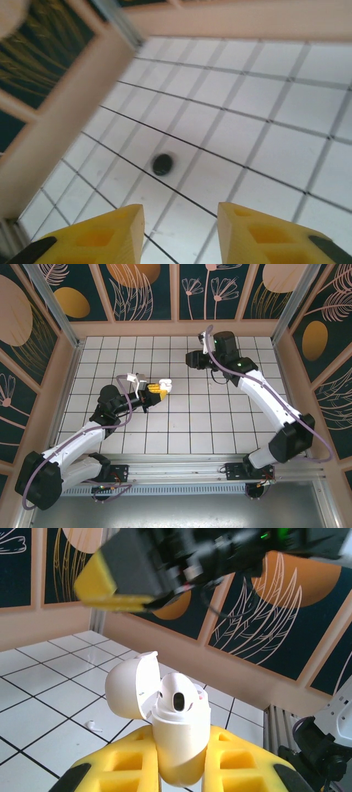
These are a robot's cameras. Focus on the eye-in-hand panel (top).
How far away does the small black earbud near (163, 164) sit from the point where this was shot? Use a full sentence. In camera coordinates, the small black earbud near (163, 164) has a depth of 45.4 cm.
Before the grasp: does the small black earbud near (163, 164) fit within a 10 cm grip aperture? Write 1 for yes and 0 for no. 1
